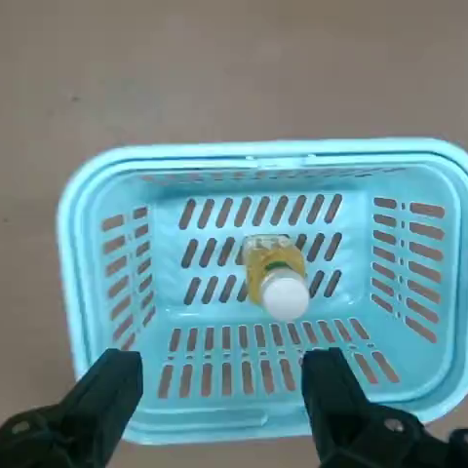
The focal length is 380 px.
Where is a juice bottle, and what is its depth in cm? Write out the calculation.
Pixel: (272, 258)
Edges: (247, 281), (305, 273)
Span in the image = sqrt((305 - 247)**2 + (281 - 273)**2) = 59 px
Actual span ~ 5.5 cm
Distance = focal length * actual span / span in the image = 380 * 5.5 / 59 = 35.4 cm
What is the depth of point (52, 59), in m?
0.411
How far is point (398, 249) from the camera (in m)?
0.392
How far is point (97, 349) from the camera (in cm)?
29.0
